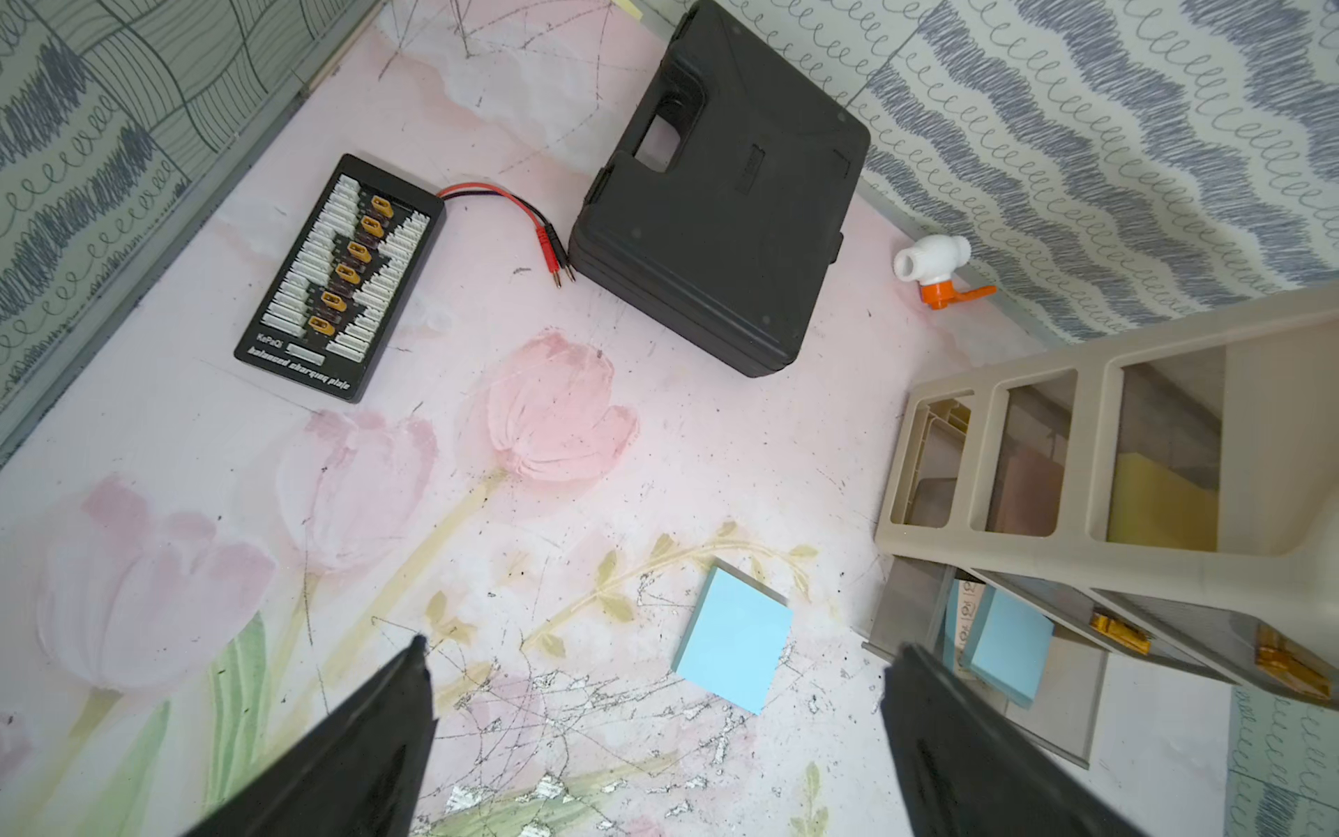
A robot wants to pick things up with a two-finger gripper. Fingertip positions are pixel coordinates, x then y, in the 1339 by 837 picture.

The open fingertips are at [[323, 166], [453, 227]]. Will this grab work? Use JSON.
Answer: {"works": false, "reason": "off_balance"}

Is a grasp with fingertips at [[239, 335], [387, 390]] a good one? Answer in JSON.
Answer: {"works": false, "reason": "off_balance"}

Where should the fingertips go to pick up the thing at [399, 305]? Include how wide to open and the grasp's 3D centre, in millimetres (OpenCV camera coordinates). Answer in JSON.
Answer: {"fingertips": [[278, 249], [422, 310]], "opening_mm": 90, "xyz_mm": [-204, -78, 312]}

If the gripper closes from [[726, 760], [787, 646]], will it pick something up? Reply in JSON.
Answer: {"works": false, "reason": "slips"}

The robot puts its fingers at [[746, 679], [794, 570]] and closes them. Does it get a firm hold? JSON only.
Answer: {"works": false, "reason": "finger_hits_object"}

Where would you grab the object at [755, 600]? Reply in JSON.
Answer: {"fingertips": [[702, 696], [765, 587]]}

